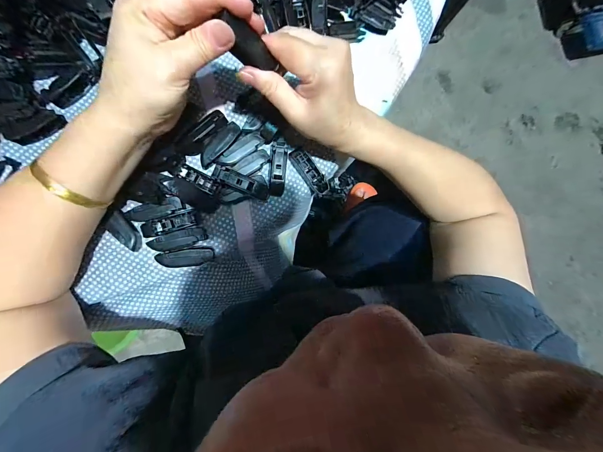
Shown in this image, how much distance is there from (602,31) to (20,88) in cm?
207.7

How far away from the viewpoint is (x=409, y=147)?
268 millimetres

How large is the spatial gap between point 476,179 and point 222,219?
283 millimetres

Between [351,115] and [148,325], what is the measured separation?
0.33m

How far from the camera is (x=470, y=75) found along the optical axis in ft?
4.14

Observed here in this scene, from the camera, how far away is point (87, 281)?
0.27 metres

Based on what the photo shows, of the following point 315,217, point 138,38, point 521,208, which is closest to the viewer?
point 138,38

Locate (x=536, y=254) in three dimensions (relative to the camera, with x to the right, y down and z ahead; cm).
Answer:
(122.2, 14.6, 139.0)

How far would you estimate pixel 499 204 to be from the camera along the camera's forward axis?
0.29 m

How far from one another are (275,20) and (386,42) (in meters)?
0.13

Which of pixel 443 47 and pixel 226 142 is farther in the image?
pixel 443 47

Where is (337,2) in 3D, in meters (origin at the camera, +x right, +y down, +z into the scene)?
(0.040, -0.244, 0.292)

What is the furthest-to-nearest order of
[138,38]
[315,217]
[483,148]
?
[483,148]
[315,217]
[138,38]

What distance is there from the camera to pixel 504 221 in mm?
290

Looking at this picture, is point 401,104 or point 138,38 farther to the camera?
point 401,104

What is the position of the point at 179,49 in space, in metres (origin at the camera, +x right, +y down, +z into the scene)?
(-0.079, -0.114, 0.172)

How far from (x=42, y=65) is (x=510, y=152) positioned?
162.7 cm

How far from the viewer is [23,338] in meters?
0.22

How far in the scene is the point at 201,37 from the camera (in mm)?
175

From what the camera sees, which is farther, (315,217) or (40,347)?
(315,217)

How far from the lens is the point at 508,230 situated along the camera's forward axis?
0.29 metres

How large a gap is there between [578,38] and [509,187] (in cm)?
77.1

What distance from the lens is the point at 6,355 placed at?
0.21 metres
